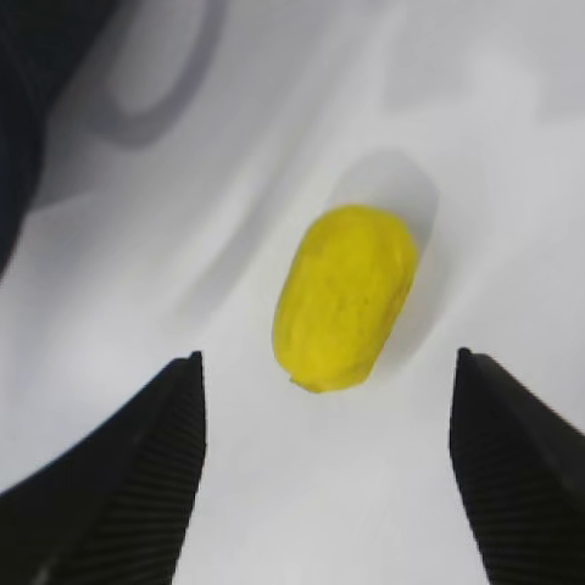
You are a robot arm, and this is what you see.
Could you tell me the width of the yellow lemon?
Just about 3.8 cm.
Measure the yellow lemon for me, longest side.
Around 6.4 cm long.
